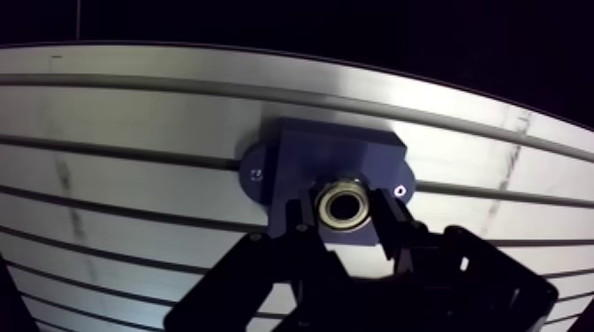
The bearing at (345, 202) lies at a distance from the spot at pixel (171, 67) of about 5.1 in.
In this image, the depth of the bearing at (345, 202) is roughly 7.0 in.
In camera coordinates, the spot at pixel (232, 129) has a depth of 8.3 in.
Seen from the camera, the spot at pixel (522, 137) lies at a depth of 8.7 in.
